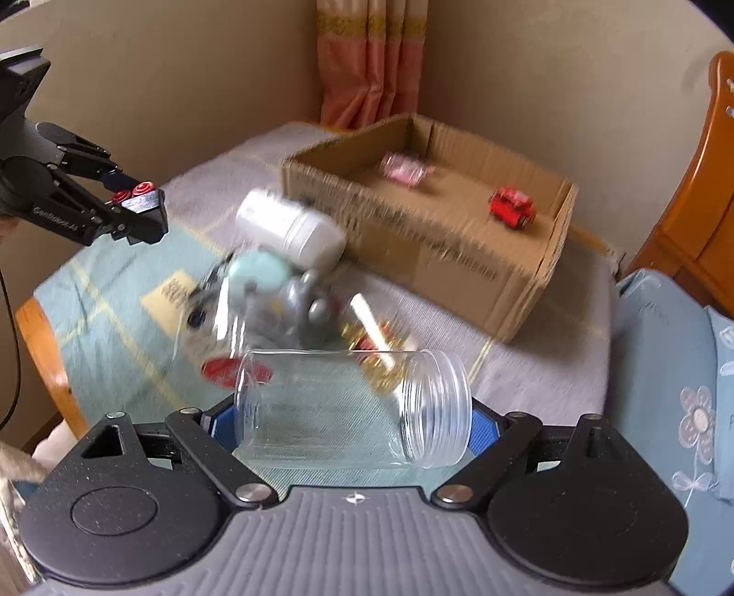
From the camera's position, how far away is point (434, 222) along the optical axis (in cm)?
23.7

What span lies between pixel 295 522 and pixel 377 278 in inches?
10.72

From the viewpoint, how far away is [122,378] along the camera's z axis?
22.5 centimetres

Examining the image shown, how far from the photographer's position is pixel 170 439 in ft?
0.258

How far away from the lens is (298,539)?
0.045 meters

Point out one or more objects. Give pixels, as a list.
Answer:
- clear jar (351, 408)

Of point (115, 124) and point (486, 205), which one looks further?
point (115, 124)

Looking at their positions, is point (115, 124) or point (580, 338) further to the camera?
point (115, 124)

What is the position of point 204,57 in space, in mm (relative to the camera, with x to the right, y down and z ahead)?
(-294, -504, 477)

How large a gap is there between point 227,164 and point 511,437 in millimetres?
471

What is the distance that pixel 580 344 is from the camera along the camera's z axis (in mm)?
280

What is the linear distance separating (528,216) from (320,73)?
65.0 centimetres

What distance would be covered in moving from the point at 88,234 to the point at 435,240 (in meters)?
0.240

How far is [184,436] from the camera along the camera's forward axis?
0.246 feet

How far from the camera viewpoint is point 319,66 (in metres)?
0.662

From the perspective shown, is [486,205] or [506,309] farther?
[486,205]

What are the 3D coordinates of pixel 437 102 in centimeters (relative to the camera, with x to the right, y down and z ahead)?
(24.6, -63.4, 85.9)

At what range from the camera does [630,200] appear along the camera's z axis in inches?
25.76
